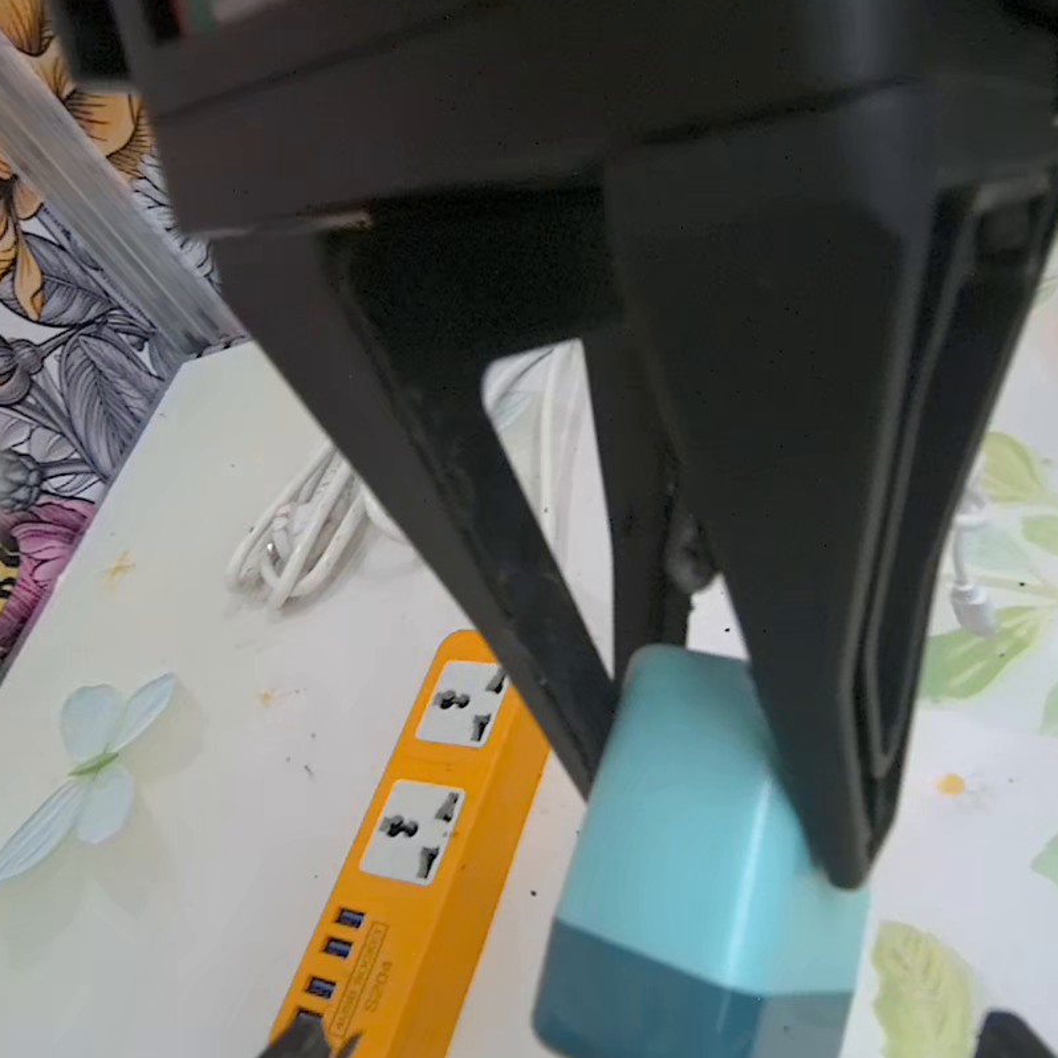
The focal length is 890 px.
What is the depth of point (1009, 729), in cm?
30.0
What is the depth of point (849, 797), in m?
0.094
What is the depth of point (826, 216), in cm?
5.5
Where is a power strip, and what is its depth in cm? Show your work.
Position in the image: (383, 976)
Edges: (355, 839), (498, 901)
Span in pixels = sqrt((498 - 355)**2 + (901 - 839)**2) = 156 px
Physical span ~ 5.7 cm
Distance from the camera = focal length * physical span / span in pixels = 890 * 5.7 / 156 = 32.5 cm
